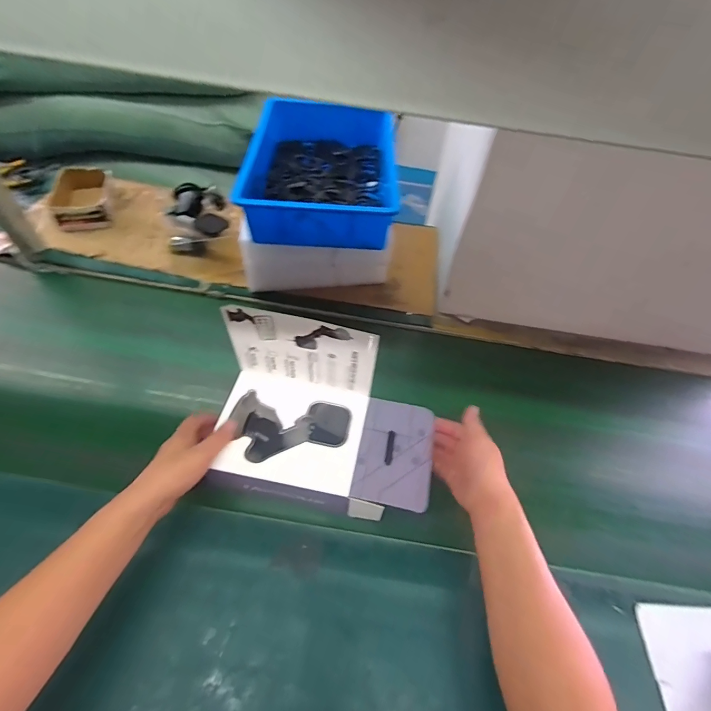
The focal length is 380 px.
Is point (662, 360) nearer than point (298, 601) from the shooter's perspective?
No

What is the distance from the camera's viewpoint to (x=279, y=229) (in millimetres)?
673

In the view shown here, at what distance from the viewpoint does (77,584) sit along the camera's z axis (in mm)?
391

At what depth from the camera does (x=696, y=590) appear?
1.645 ft

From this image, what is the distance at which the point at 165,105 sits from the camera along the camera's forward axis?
5.173 ft

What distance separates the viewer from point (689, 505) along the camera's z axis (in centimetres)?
61.8

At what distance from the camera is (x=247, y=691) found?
428mm

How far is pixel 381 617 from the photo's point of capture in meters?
0.48

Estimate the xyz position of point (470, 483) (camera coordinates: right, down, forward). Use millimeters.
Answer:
(142, 157, 466)

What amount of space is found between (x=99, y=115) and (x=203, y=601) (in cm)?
187.5

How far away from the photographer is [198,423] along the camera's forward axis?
1.753ft

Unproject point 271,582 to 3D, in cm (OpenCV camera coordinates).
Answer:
(-10.5, 28.6, 49.0)

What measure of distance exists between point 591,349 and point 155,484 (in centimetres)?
80.3

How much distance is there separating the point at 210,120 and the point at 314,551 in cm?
177.2

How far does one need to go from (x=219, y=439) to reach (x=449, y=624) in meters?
0.37

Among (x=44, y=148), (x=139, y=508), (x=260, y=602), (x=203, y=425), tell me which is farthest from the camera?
(x=44, y=148)

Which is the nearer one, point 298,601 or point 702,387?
point 298,601

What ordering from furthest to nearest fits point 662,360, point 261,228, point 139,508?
point 662,360 → point 261,228 → point 139,508

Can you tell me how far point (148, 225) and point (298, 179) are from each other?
419 mm

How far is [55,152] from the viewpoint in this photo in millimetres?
1655

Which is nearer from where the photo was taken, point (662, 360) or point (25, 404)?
point (25, 404)

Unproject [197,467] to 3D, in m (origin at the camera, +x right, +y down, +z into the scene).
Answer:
(-0.190, 0.135, 0.474)

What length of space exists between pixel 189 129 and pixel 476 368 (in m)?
1.57
